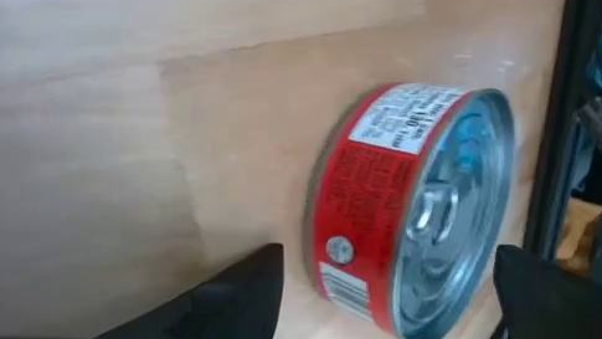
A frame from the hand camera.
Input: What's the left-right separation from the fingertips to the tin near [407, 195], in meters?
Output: right by 0.007 meters
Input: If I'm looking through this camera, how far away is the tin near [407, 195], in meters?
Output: 0.102 meters
